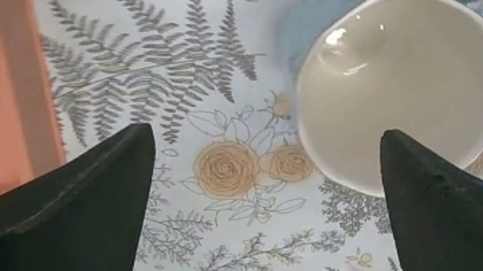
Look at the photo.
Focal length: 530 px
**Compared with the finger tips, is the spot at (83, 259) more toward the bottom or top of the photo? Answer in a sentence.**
The spot at (83, 259) is nearer the bottom of the photo than the finger tips.

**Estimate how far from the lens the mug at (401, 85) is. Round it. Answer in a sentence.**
It's 9 in away.

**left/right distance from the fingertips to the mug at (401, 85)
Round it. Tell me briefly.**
Just about 2 in right.

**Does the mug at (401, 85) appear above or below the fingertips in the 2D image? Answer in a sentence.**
In the 2D image, the mug at (401, 85) is above the fingertips.

